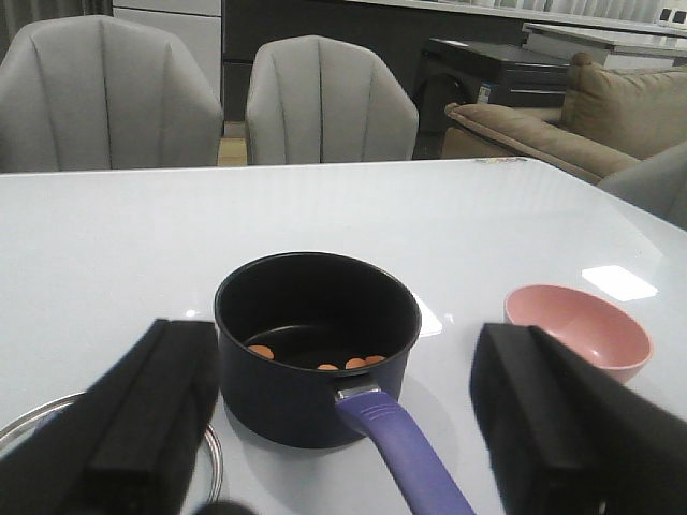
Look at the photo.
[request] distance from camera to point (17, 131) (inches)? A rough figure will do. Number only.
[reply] 43
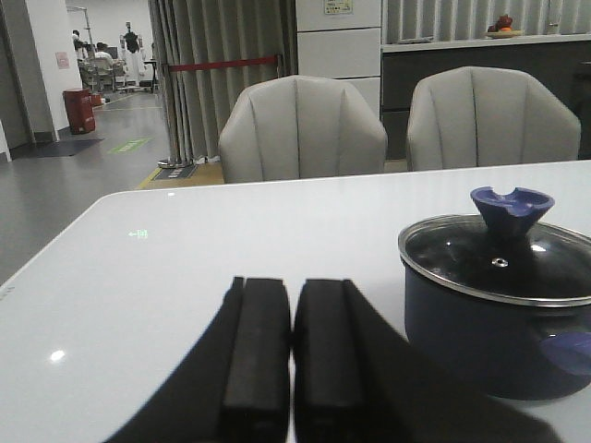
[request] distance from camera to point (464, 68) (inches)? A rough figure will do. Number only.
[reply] 55
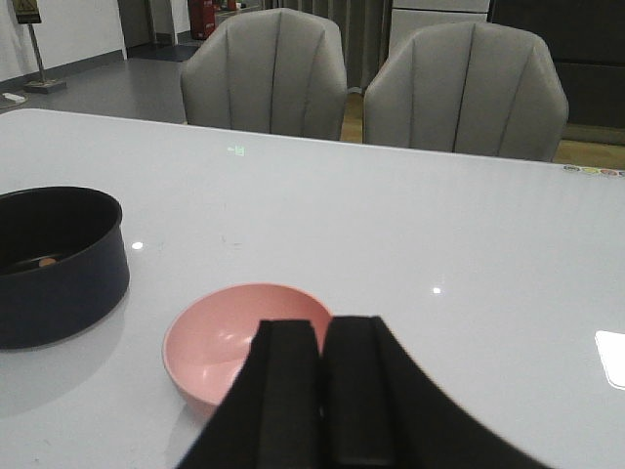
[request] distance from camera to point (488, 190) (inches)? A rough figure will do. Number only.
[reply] 29
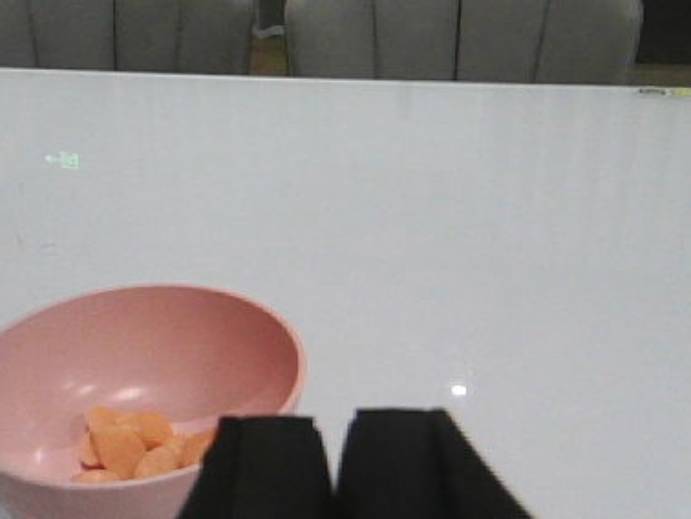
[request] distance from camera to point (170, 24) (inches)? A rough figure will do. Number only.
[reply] 53
